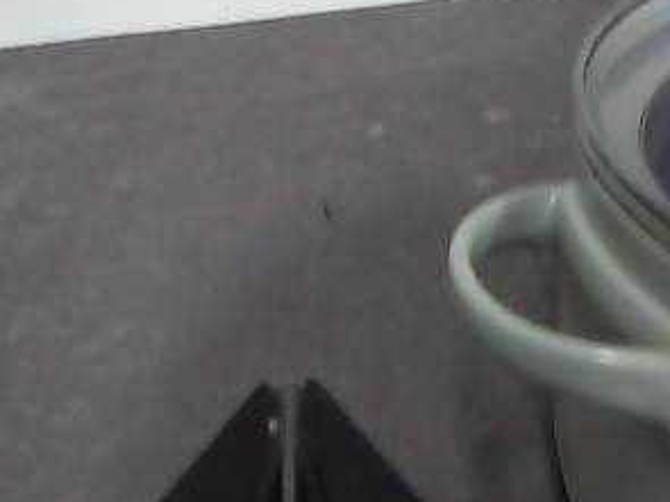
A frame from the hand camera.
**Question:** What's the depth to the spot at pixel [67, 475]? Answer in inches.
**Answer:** 14.7 inches

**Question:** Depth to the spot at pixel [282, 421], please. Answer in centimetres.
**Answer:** 12.1 centimetres

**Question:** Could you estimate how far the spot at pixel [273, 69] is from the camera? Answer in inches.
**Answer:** 26.5 inches

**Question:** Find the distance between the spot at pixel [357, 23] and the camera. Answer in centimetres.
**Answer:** 72.8 centimetres

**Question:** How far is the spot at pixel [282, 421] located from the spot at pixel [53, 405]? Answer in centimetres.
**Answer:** 30.6 centimetres

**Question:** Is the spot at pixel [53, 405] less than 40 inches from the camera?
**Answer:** yes

